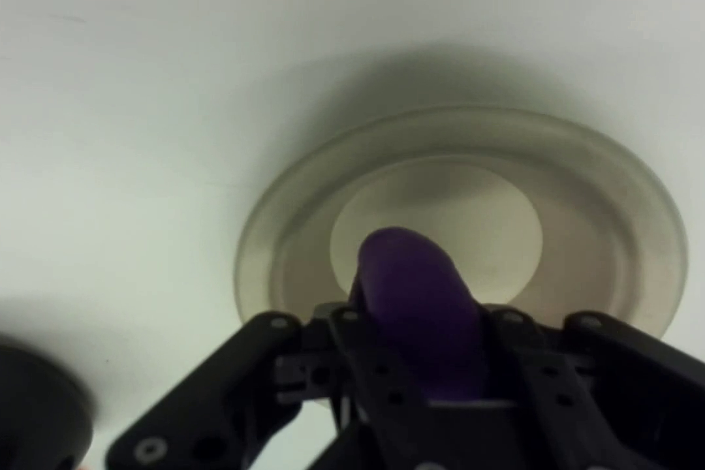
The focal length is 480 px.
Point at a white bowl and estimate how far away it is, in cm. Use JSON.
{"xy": [540, 203], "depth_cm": 18.2}
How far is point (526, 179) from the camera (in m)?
0.173
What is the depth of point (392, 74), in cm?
17.1
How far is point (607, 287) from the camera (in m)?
0.175
